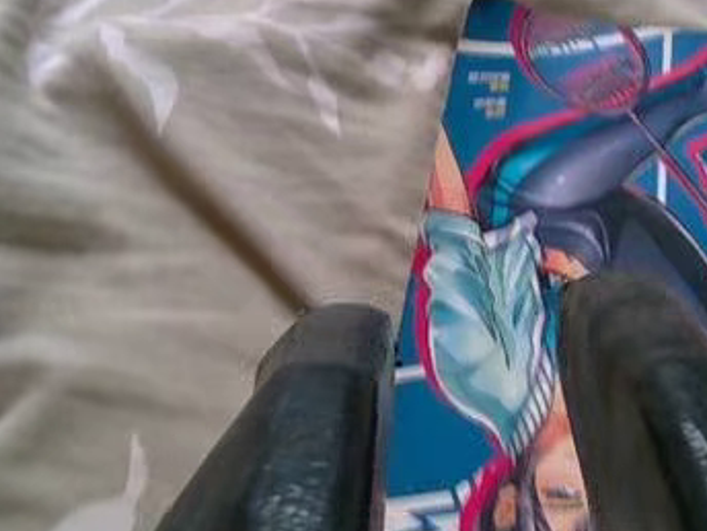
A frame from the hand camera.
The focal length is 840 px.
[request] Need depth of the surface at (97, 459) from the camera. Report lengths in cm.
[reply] Around 25.2 cm.
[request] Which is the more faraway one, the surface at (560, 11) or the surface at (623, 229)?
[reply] The surface at (560, 11).
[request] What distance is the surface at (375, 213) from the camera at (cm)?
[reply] Around 27.0 cm.
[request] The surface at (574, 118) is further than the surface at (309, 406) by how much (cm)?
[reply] Around 19.4 cm.
